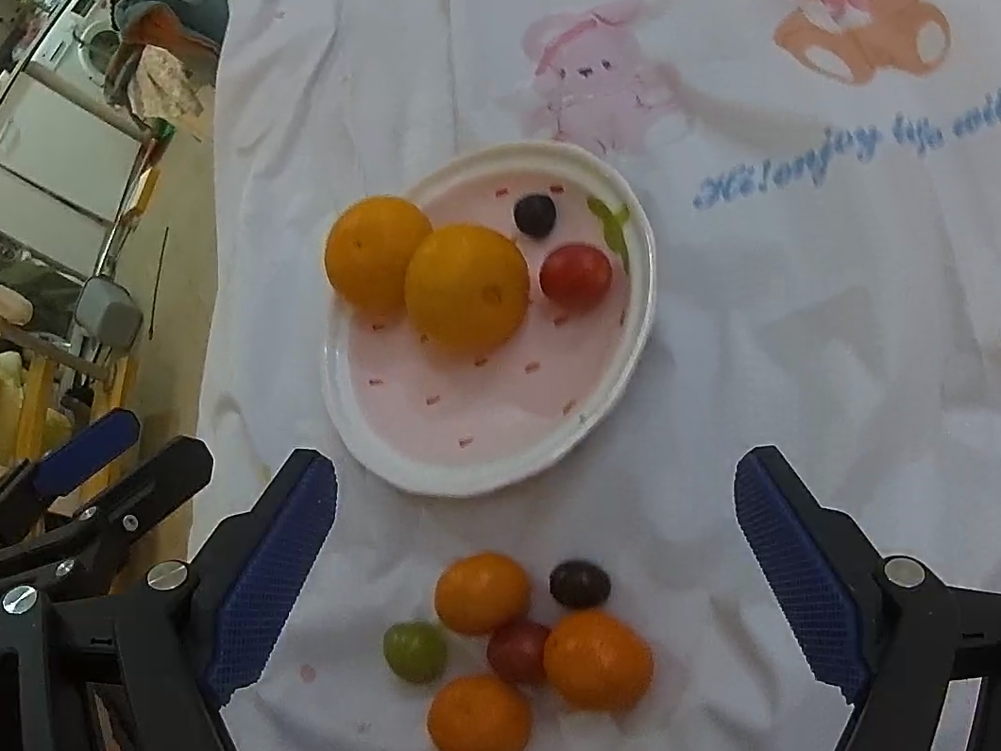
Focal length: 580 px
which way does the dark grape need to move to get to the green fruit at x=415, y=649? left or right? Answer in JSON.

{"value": "left"}

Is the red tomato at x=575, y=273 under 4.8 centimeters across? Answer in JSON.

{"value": true}

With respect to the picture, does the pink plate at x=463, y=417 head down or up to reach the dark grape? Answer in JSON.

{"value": "down"}

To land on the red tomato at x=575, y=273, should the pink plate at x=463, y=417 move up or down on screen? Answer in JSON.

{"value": "up"}

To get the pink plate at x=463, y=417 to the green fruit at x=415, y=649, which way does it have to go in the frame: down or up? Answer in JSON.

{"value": "down"}

